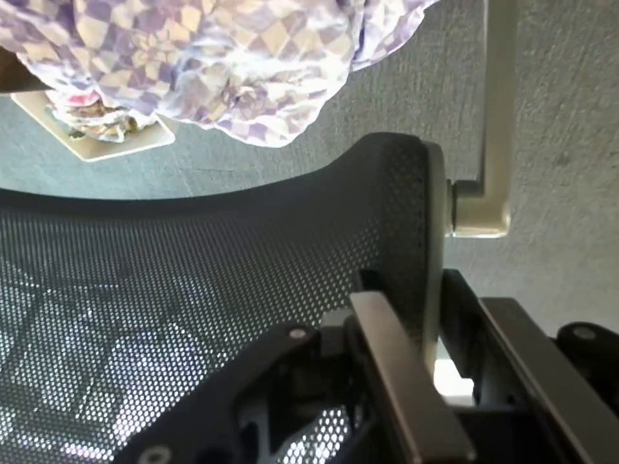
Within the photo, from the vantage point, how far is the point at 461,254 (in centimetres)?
210.5

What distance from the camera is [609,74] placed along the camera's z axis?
49.82 inches

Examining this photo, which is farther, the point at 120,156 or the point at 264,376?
the point at 120,156

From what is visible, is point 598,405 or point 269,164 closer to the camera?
point 598,405

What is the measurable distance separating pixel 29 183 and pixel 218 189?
857 mm

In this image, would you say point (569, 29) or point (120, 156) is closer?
point (569, 29)

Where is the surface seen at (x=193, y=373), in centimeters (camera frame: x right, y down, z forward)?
(-5.5, 6.7, 22.5)

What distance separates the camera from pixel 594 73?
1.273 m

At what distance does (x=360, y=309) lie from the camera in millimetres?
129

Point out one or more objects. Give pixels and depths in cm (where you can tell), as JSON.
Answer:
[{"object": "metal chair post", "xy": [498, 129]}, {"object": "cream tray", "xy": [124, 149], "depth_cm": 154.1}]

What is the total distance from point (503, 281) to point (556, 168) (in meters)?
0.806

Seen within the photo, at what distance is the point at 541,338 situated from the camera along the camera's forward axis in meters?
0.117

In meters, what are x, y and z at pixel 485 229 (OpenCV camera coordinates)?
(0.066, -0.001, 0.177)

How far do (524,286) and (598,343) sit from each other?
2.386m

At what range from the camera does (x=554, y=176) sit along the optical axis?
1.645m

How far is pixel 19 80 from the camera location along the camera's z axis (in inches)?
48.67

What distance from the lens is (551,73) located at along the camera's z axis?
4.239 ft

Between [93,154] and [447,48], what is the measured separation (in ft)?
3.781
